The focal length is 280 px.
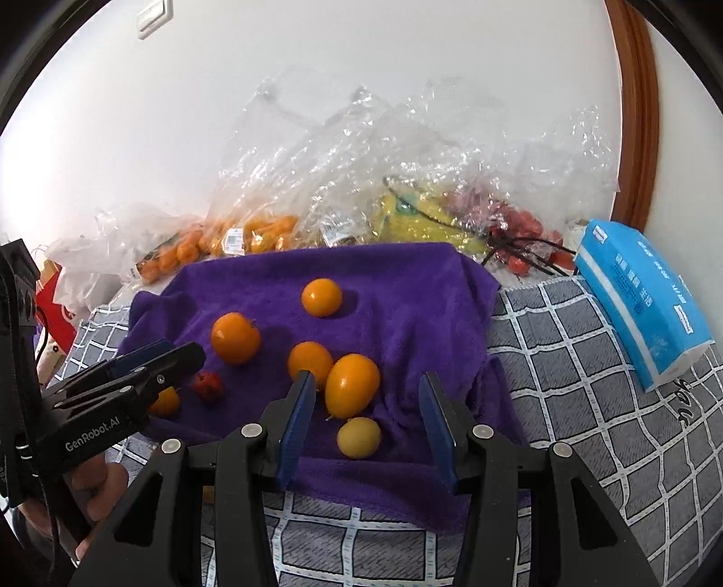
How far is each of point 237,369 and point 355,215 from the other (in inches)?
8.10

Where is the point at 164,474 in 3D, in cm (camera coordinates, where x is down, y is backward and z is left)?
(4.5, -5.0, 5.4)

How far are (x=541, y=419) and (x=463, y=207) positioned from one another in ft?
0.71

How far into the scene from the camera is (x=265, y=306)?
0.27m

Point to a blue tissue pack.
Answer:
(642, 298)

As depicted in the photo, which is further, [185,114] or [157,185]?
[157,185]

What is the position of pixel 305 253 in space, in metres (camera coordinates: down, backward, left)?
(-0.056, -0.278, 0.063)

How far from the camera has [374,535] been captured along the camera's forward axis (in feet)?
0.36

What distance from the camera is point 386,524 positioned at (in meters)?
0.12

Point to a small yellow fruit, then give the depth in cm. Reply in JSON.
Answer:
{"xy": [359, 437], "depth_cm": 14.1}

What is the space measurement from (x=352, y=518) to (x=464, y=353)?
0.12m

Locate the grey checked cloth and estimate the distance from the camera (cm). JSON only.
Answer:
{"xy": [588, 407], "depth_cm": 13.8}

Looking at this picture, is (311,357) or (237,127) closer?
(311,357)

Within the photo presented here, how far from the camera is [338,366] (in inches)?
6.68

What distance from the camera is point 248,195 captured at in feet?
1.13

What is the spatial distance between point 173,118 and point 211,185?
157mm

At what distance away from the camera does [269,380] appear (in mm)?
201

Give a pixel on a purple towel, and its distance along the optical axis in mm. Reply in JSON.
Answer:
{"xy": [407, 289], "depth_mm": 252}

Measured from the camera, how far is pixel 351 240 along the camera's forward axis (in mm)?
304

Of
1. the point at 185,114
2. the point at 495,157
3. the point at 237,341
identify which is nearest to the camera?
the point at 237,341

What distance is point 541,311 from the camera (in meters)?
0.21

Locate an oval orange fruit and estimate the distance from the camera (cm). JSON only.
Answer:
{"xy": [353, 384], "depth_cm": 16.0}
